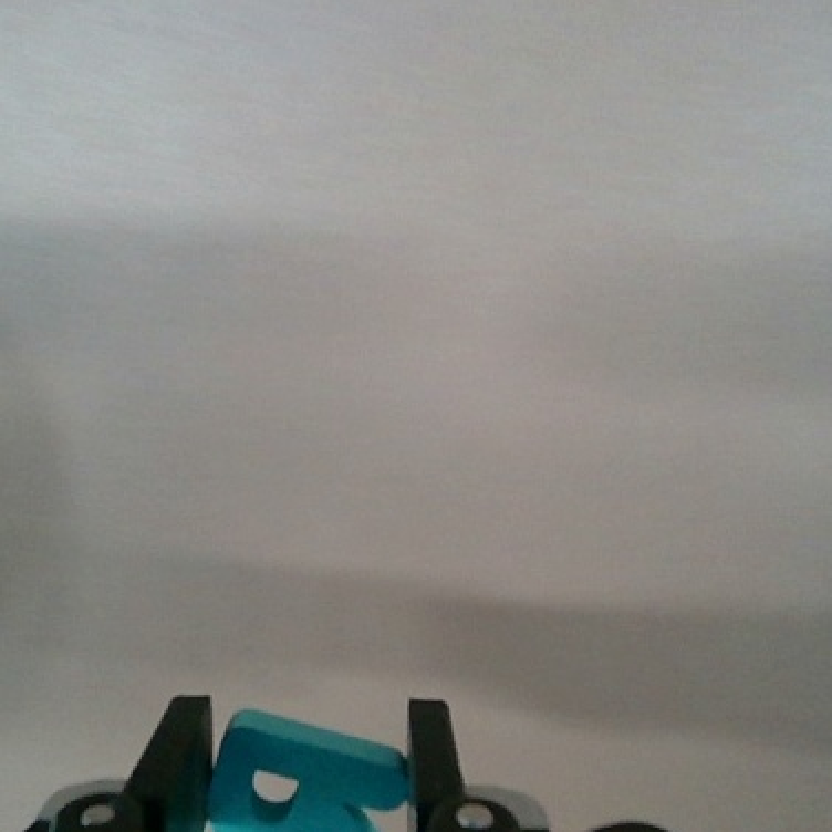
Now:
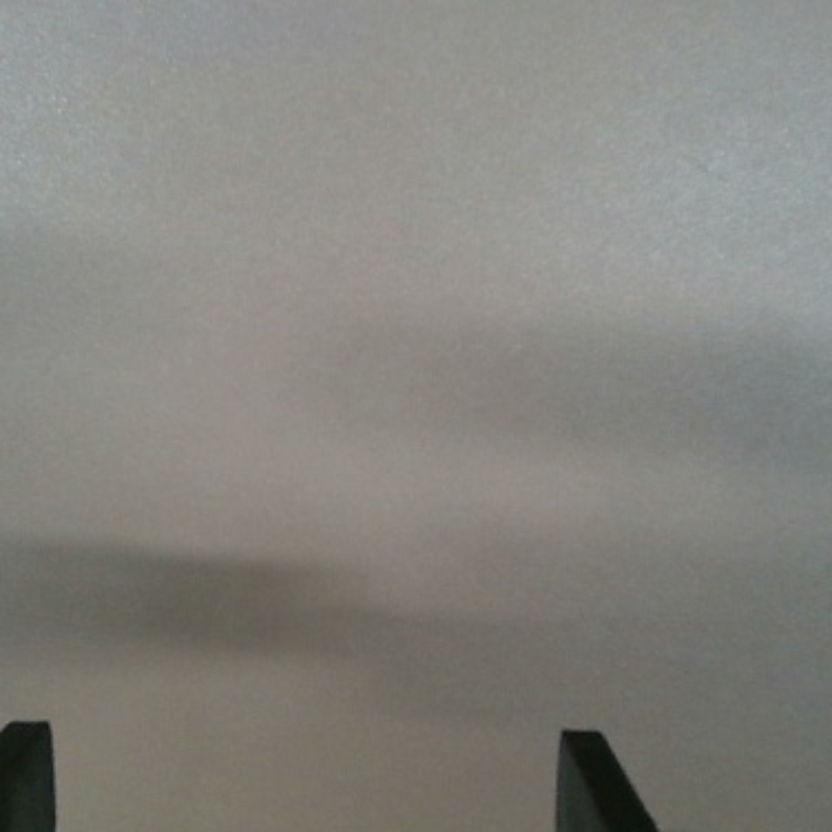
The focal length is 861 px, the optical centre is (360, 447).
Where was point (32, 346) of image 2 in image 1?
[126, 345]
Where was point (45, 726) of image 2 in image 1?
on the gripper
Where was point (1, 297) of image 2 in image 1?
[93, 295]
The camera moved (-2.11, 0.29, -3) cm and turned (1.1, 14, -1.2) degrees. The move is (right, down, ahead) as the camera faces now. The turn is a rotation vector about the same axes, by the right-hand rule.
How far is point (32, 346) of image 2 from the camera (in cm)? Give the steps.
Same point in image 1: (126, 345)
Lens distortion: small
Without the rotation = (126, 345) rotated by (-1.1, -14, 1.2) degrees = (-118, 344)
Parallax in x = -118 - 32 = -150 px
Pixels from centre = -118 - 360 = -478 px
Depth = (focal length · move right - pixels from centre · move ahead) / parallax = (861 · (-2.11) - (-478) · (-3)) / (-150) = (-1816.71 - 1434) / (-150) = -3250.71 / (-150) = 21.7 cm
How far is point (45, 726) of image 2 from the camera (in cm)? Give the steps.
Same point in image 1: it moves with the camera, so can't triangulate
Estimated depth ≈ 14.9 cm
